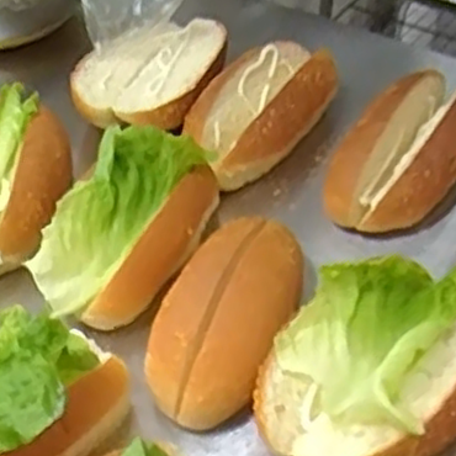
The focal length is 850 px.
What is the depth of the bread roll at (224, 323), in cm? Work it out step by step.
Edge pixels: (272, 219), (173, 422)
Real span ≈ 13.9 cm
Span in the image = √((272 - 173)² + (422 - 219)²) = 226 px
Distance from the camera = focal length · real span / span in the image = 850 · 13.9 / 226 = 52.3 cm
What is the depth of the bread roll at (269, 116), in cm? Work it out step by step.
Edge pixels: (210, 165), (332, 57)
Real span ≈ 12.6 cm
Span in the image = √((332 - 210)² + (165 - 57)²) = 163 px
Distance from the camera = focal length · real span / span in the image = 850 · 12.6 / 163 = 65.7 cm
